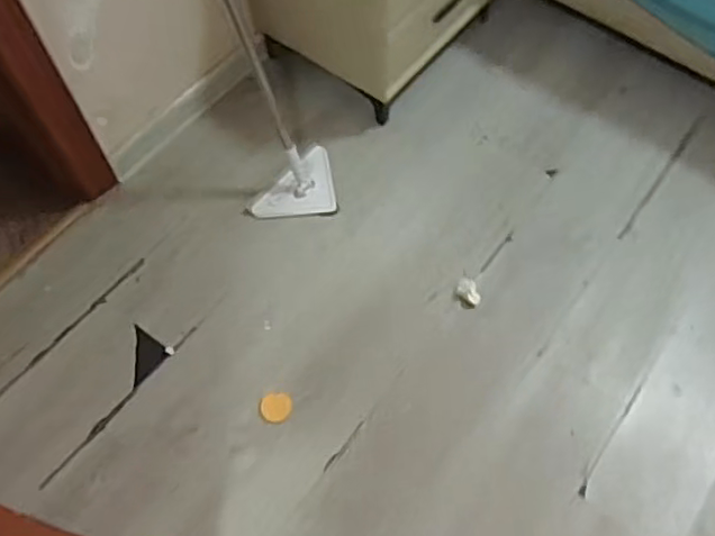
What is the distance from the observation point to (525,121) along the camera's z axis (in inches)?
62.79

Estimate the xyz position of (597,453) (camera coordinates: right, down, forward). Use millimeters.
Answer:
(447, 344, 1231)

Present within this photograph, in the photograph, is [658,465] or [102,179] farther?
[102,179]

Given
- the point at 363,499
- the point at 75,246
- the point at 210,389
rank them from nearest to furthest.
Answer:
the point at 363,499, the point at 210,389, the point at 75,246

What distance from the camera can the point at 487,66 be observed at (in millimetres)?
1743

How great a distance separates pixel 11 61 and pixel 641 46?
4.353ft

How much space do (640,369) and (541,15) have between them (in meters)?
0.893

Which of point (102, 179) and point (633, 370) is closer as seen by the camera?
point (633, 370)

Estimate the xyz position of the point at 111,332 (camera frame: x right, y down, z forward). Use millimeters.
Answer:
(-485, 129, 1386)

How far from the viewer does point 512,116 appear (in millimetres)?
1601

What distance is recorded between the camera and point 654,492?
47.37 inches

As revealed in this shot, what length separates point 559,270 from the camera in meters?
1.424

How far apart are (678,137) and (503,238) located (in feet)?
1.759

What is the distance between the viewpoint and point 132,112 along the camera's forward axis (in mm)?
1478

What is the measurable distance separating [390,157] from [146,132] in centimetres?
54.0

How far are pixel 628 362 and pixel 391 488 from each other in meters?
0.533

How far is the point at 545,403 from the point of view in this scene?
1.280 m

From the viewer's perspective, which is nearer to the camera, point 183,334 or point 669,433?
point 669,433

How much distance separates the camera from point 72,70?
51.44 inches

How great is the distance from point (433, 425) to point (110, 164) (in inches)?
34.94

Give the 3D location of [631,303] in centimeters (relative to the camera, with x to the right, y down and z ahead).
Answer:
(56.9, 7.5, 137.7)

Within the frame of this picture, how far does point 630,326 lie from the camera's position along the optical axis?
1.358 meters

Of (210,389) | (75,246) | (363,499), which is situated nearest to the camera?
(363,499)
